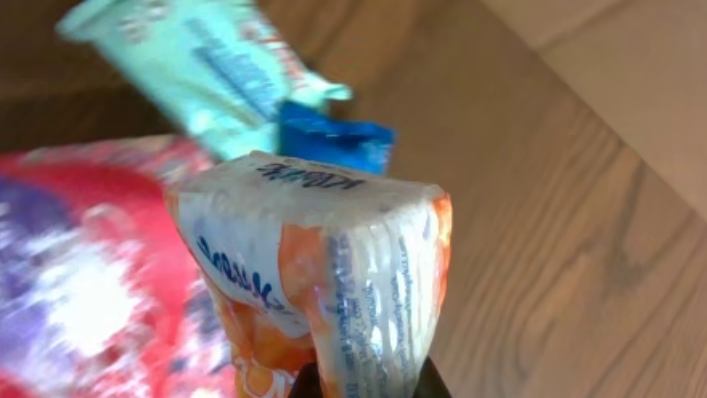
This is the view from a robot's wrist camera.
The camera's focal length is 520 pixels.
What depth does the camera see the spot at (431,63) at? Around 34.1 centimeters
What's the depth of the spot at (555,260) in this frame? Around 35.3 centimeters
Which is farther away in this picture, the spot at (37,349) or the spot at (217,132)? The spot at (217,132)
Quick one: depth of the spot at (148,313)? Around 20.7 centimeters
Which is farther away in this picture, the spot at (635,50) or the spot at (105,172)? The spot at (635,50)
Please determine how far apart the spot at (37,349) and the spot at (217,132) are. Around 12.8 centimeters
